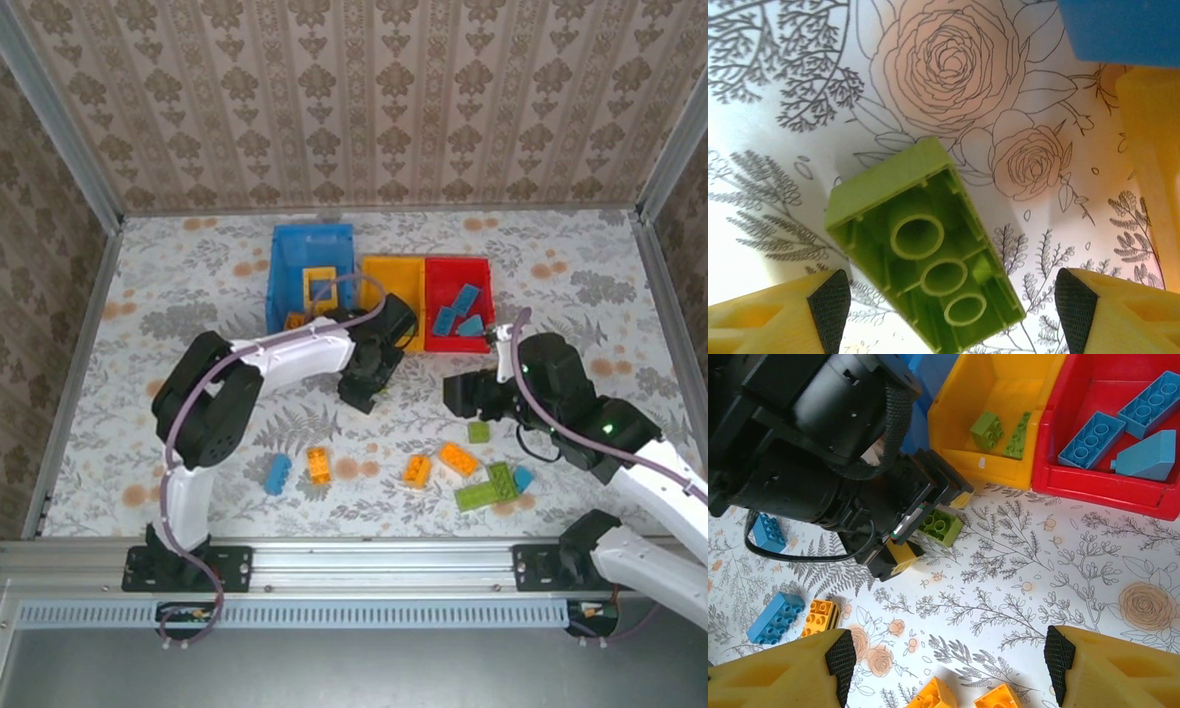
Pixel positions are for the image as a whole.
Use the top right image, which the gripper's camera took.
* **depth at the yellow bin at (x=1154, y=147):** 6.7 centimeters
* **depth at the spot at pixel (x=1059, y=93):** 8.8 centimeters
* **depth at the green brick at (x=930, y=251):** 7.3 centimeters
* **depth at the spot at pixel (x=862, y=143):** 7.9 centimeters
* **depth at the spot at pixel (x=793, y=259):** 8.9 centimeters
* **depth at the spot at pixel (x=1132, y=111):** 6.6 centimeters
